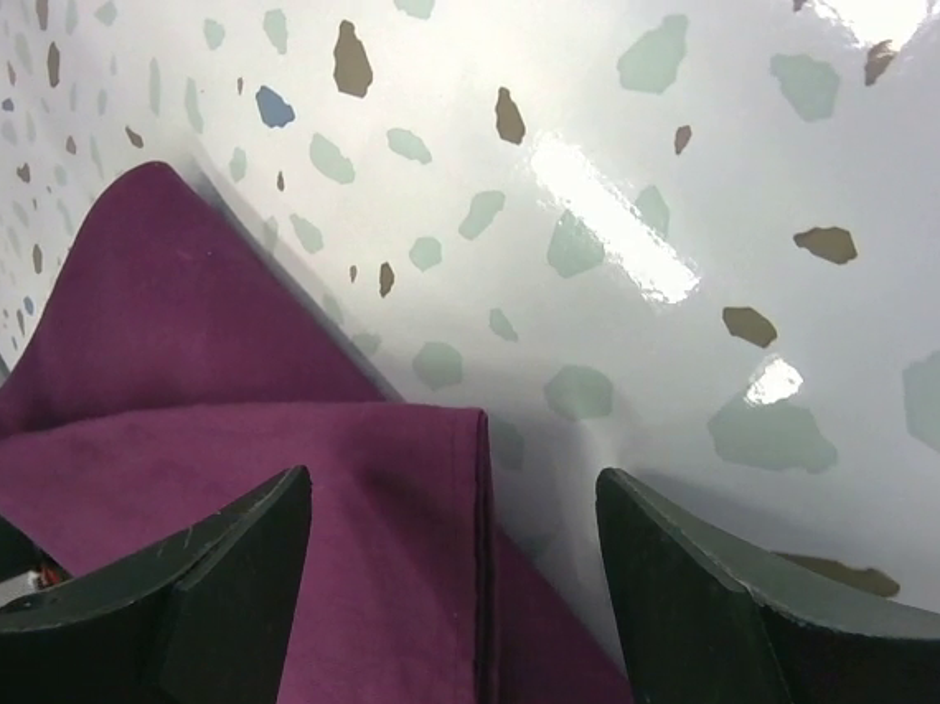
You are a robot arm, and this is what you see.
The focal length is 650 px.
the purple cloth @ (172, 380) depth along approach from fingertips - 5.2 centimetres
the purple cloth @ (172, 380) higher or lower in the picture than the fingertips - higher
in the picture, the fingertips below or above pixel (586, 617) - above
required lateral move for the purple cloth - left
